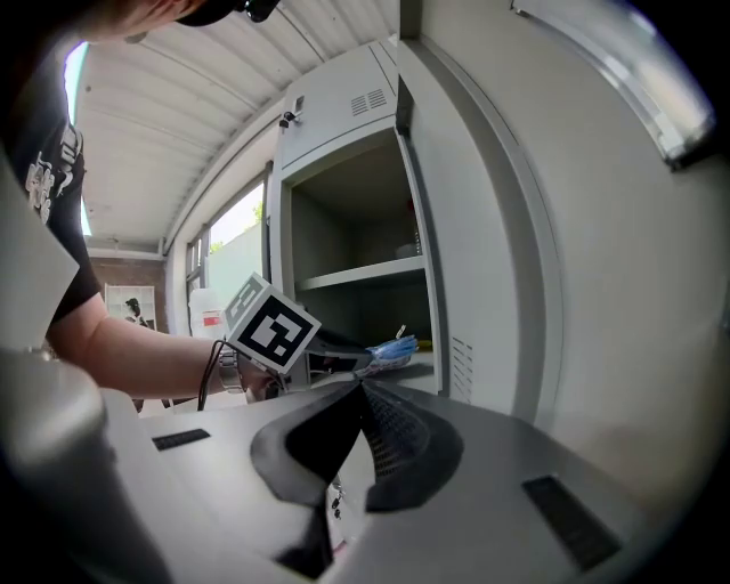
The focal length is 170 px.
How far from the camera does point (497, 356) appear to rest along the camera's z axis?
0.07m

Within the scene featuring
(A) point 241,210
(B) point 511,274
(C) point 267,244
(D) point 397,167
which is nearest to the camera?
(B) point 511,274

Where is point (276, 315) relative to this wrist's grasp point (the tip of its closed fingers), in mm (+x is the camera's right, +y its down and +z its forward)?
(-73, -33, 37)

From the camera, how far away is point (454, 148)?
0.08 m

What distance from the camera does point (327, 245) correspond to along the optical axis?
1.491 feet

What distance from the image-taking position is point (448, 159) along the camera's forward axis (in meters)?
0.10

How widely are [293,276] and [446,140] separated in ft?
1.01

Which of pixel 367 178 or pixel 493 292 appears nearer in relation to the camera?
pixel 493 292

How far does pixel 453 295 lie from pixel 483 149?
0.437 feet

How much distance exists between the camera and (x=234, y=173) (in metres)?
1.38

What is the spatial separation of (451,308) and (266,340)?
7.49 inches

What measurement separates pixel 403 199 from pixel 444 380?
0.47 metres

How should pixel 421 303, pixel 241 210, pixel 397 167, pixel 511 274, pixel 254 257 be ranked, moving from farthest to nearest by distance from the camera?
pixel 241 210, pixel 254 257, pixel 421 303, pixel 397 167, pixel 511 274

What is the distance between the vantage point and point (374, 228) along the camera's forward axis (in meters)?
0.61

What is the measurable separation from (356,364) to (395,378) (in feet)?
0.37

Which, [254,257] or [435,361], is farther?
[254,257]

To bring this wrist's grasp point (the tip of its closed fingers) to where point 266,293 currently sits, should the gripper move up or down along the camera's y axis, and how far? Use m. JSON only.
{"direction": "up", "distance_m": 0.053}

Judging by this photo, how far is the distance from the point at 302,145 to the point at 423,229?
315 millimetres

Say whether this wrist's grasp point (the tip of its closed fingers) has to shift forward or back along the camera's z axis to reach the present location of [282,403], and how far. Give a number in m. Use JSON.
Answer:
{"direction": "back", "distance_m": 0.039}

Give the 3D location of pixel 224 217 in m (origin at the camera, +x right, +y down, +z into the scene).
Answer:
(-1.904, -1.031, 1.823)

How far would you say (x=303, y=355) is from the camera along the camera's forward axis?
173 millimetres

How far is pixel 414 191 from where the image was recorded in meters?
0.20

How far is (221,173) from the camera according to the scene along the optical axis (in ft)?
4.33

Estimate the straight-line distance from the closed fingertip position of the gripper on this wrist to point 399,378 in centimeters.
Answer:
22.3

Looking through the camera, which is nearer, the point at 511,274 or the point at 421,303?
the point at 511,274

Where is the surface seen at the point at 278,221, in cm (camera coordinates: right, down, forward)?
(-16.6, -13.8, 29.7)

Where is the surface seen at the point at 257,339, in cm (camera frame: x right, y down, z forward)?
(-9.6, 4.1, 13.5)
